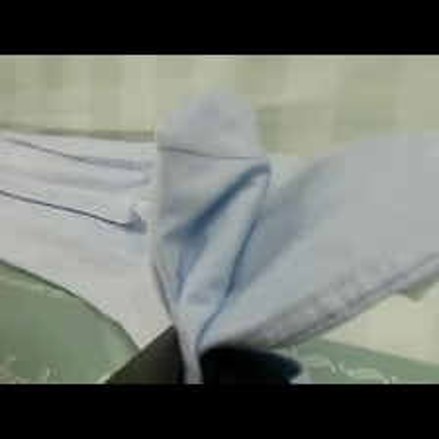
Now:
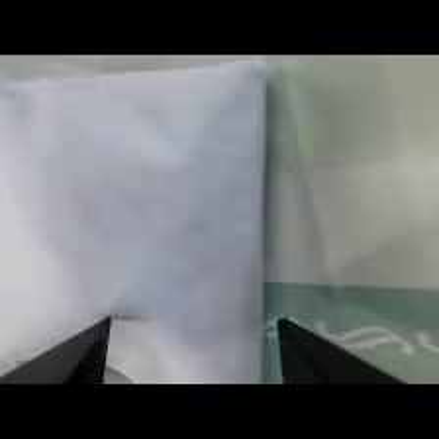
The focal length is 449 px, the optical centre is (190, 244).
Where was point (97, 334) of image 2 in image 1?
on the gripper
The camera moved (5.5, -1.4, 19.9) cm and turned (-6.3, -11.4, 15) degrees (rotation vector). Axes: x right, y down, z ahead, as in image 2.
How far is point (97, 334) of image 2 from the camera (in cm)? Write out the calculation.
In image 1: it moves with the camera, so can't triangulate
Depth ≈ 17.5 cm
